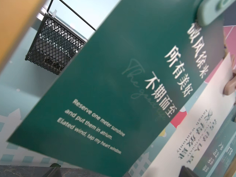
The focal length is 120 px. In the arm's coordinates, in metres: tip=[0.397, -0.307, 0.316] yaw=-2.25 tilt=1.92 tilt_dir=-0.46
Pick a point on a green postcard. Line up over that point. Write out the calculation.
Green postcard: pixel (112, 83)
Going straight down, the gripper lands at: (118, 174)
Offset right in the image ≈ -0.037 m
Offset up in the image ≈ -0.009 m (measured in the arm's xy plane; from this camera angle, the point appears above the landing spot)
Image right, in the arm's axes = (cos(yaw), sin(yaw)) = (cos(-2.25), sin(-2.25)) = (-0.628, -0.778)
Image up, in the arm's axes = (-sin(yaw), cos(yaw)) = (0.778, -0.628)
Move = offset right * image right + offset up * image up = -0.037 * (-0.628, -0.778) + (-0.009) * (0.778, -0.628) = (0.016, 0.034) m
Target = tip + move = (0.397, -0.307) + (0.016, 0.034) = (0.413, -0.273) m
Distance to move = sqrt(0.016^2 + 0.034^2) = 0.038 m
Already lined up (within 0.02 m)? 0.038 >= 0.02, so no
